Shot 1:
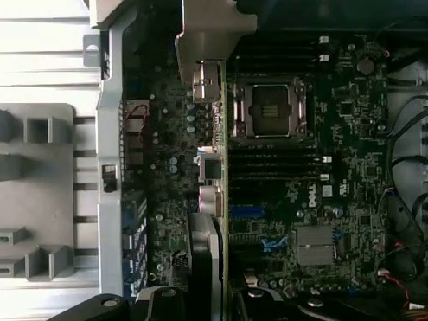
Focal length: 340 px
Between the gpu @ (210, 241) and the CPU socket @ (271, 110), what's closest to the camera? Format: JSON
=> {"value": "gpu"}
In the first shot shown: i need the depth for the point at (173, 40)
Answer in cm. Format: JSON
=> {"value_cm": 38.7}
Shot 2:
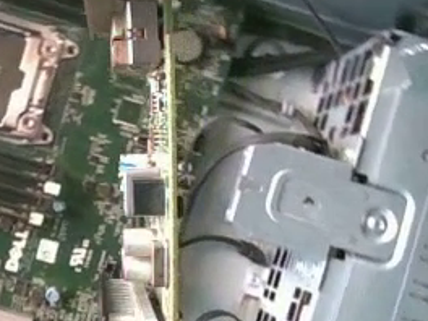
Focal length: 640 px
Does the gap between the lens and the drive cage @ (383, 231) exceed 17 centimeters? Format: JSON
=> {"value": true}
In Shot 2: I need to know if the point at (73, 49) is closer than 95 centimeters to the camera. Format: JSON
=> {"value": true}
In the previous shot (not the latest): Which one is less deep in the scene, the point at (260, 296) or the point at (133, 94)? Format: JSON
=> {"value": "point at (260, 296)"}
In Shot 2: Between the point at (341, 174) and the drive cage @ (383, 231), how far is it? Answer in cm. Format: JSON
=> {"value_cm": 3.6}
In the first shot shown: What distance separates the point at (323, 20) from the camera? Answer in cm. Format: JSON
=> {"value_cm": 37.7}
